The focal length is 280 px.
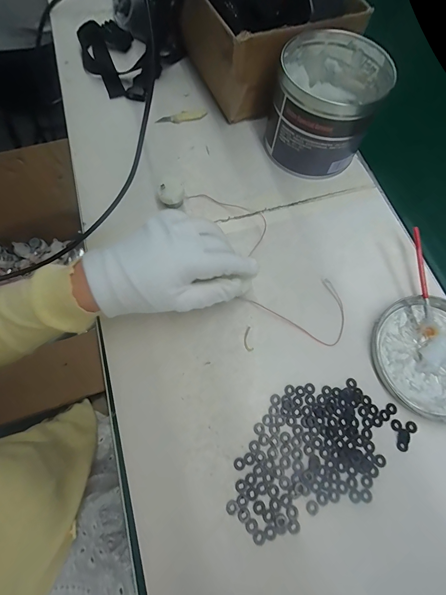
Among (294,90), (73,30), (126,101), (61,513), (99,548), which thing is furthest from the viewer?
(73,30)

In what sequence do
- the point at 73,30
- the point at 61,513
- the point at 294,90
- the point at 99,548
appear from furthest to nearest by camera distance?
1. the point at 73,30
2. the point at 294,90
3. the point at 99,548
4. the point at 61,513

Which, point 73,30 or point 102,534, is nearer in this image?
point 102,534

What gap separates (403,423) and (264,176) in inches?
12.97

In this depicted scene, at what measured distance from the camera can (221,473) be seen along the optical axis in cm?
25.5

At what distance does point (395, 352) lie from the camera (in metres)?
0.30

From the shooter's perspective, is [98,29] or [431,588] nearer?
[431,588]

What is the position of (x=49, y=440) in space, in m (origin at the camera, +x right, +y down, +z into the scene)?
(-0.221, 0.181, 0.359)

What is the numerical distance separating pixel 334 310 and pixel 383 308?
0.06 meters

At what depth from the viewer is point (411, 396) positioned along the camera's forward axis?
0.29 metres

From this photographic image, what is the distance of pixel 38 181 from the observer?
58.0cm

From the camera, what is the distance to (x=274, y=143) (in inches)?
14.61

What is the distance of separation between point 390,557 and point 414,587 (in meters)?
0.02

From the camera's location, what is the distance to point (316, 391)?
28.5cm

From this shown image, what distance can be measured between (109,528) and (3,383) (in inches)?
12.19

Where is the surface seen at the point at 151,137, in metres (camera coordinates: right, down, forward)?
(-0.099, -0.221, 0.390)

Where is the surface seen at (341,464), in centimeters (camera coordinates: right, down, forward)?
(11.0, 15.5, 26.2)

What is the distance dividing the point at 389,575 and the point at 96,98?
657mm

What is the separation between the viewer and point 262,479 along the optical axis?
255 millimetres

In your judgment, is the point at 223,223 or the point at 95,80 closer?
the point at 223,223

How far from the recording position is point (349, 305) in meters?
0.32

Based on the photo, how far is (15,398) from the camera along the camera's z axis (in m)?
0.44

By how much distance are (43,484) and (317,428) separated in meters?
0.24
